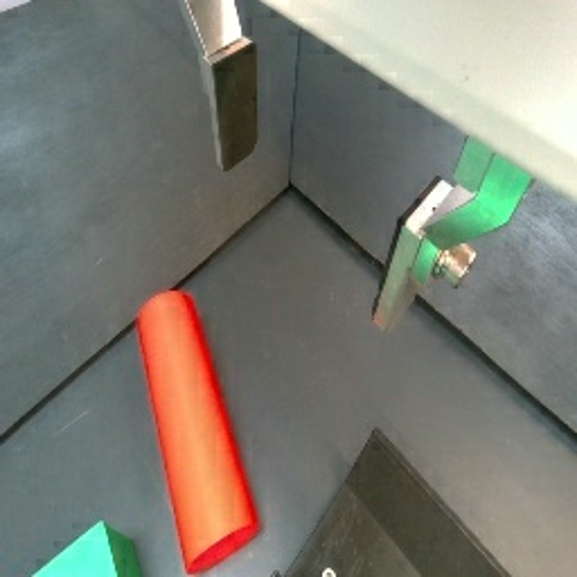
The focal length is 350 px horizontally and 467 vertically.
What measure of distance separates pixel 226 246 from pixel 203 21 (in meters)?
0.256

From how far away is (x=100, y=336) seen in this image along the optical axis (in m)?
0.312

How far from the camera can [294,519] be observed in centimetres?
25.7

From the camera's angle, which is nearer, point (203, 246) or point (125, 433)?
point (125, 433)

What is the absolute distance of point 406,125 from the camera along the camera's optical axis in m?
0.342

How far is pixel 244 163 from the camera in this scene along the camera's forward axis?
377 mm

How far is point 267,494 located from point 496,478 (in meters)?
0.177

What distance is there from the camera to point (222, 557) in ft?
0.801

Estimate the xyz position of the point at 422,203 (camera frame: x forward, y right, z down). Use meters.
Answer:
(0.107, 0.043, -0.020)

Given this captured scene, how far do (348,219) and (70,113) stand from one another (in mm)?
265

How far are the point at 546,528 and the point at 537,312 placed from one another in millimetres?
122

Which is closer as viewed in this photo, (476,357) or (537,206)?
(537,206)

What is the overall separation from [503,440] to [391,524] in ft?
0.374

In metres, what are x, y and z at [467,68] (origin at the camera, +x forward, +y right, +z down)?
(0.063, 0.034, -0.030)

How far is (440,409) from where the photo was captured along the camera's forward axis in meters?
0.295

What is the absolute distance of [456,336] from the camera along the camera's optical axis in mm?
326

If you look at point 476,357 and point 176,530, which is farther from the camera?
point 476,357

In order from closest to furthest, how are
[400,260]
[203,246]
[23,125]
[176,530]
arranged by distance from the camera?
[400,260] < [176,530] < [23,125] < [203,246]

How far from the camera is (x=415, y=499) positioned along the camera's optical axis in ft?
0.768

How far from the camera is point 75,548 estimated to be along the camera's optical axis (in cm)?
20.5

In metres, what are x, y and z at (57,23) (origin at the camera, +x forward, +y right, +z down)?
(0.286, -0.184, -0.164)

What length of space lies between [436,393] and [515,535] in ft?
0.295

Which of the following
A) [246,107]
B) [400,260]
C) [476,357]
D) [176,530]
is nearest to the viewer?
[400,260]
